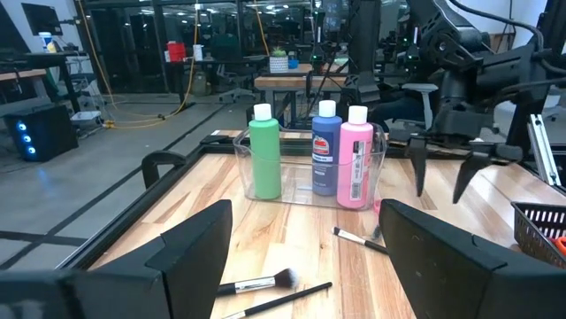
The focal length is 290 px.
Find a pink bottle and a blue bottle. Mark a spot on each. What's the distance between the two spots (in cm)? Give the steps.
Pink bottle: at (356, 129), depth ≈ 42.4 cm
Blue bottle: at (327, 122), depth ≈ 44.5 cm
Offset across the image ≈ 4.2 cm
Depth offset = 44.5 - 42.4 = 2.1 cm
Straight-line distance = sqrt(offset across the image^2 + depth offset^2) = sqrt(4.2^2 + 2.1^2) = 4.7 cm
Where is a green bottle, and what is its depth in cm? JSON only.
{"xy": [263, 125], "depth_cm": 45.6}
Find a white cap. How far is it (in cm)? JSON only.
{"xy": [356, 111], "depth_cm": 43.0}
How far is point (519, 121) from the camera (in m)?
0.603
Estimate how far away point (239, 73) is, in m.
4.615
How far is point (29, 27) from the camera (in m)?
3.058
